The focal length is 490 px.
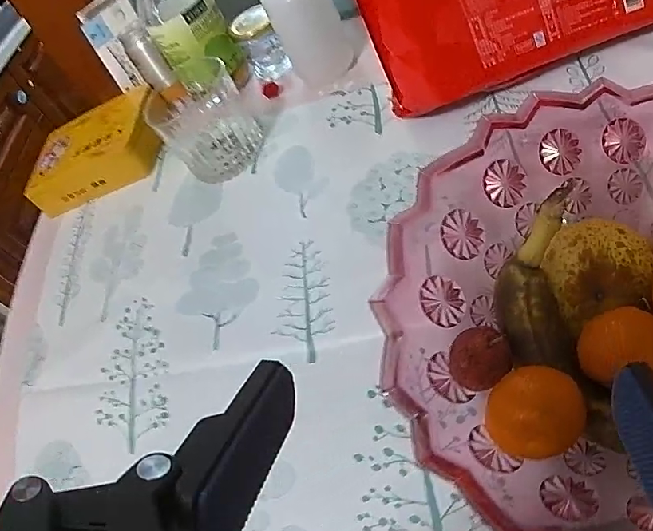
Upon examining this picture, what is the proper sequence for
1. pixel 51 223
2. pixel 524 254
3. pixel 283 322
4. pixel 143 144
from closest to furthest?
1. pixel 524 254
2. pixel 283 322
3. pixel 143 144
4. pixel 51 223

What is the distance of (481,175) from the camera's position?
0.28 metres

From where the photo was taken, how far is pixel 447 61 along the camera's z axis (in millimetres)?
334

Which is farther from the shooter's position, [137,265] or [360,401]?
[137,265]

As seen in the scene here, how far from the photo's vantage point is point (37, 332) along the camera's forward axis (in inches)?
17.89

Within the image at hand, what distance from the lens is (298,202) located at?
0.39 metres

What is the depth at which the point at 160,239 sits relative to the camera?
0.44 metres

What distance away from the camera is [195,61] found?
45.3cm

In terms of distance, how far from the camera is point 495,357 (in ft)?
0.71

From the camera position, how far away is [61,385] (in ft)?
1.33

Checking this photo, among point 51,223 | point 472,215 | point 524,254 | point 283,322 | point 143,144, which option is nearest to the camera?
point 524,254

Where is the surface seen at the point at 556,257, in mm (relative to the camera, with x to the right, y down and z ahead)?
(115, -3, 227)

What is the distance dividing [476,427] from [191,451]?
0.17 metres

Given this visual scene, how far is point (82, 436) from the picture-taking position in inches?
14.50

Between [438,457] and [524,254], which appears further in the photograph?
[524,254]

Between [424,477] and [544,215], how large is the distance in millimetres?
161

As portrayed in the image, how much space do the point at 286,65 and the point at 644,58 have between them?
1.136 ft

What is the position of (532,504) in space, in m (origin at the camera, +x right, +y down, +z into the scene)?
(0.083, 0.106, 0.181)

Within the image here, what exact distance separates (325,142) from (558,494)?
12.86 inches

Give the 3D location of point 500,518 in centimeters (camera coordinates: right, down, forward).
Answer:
(6.5, 10.5, 17.2)

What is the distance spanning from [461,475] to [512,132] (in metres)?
0.20

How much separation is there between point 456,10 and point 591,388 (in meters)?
0.27

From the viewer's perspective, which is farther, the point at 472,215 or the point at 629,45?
the point at 629,45
